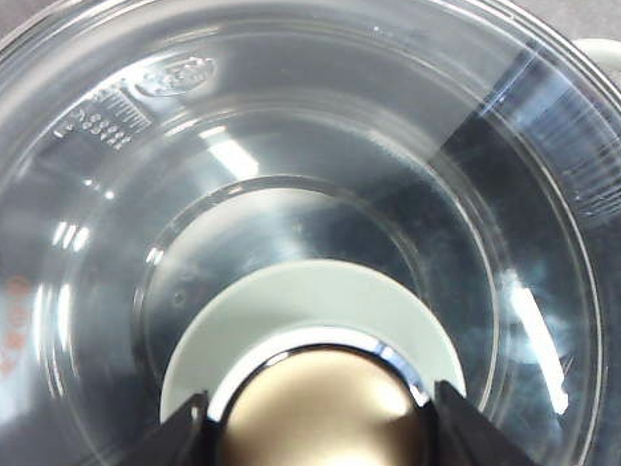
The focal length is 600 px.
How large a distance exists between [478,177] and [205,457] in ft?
0.55

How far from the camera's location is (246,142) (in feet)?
0.82

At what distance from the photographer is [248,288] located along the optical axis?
5.49 inches

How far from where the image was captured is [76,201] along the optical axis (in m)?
0.21

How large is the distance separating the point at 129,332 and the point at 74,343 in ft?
0.10

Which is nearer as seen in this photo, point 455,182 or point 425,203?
point 455,182

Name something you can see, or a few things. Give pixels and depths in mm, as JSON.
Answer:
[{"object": "lid knob", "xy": [325, 449], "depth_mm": 110}]

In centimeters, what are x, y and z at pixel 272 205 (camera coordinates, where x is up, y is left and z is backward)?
(1.3, 1.8, -28.8)

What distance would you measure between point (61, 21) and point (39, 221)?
0.216 ft

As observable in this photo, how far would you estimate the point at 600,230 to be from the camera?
0.20 meters

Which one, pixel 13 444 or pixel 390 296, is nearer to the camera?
pixel 390 296

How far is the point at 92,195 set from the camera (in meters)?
0.22

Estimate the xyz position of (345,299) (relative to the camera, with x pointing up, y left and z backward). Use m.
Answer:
(-0.015, -0.008, -0.136)

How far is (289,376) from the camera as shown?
4.42 inches

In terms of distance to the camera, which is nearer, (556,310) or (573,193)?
(573,193)

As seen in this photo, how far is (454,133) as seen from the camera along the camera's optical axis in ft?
0.74

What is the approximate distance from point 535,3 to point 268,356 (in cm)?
28.8

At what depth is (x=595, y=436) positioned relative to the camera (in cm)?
19.6
